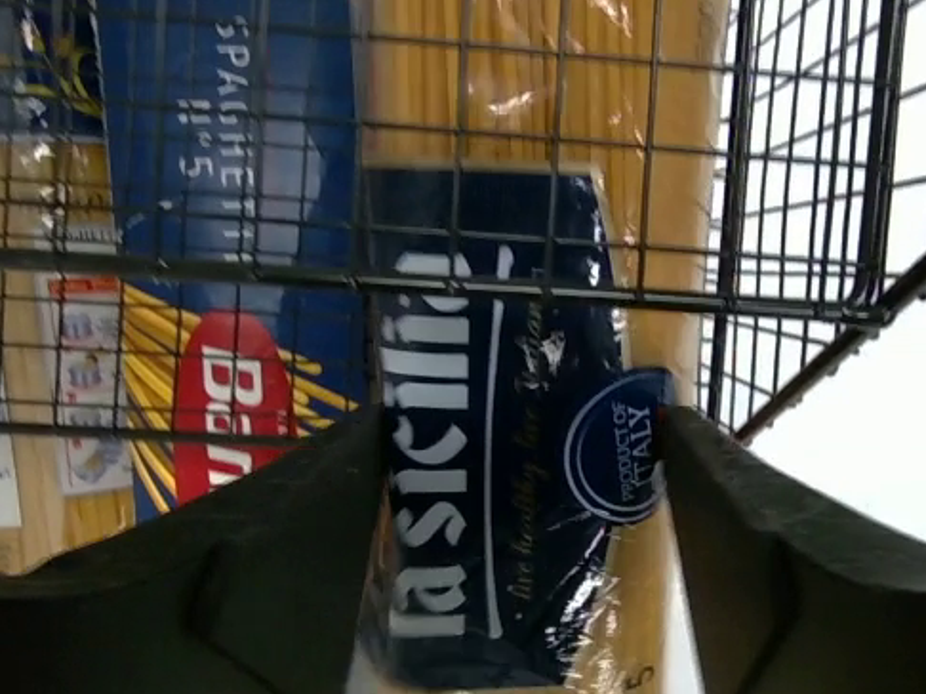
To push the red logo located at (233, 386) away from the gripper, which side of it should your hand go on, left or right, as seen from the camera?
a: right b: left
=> a
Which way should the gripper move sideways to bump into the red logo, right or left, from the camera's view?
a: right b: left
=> b
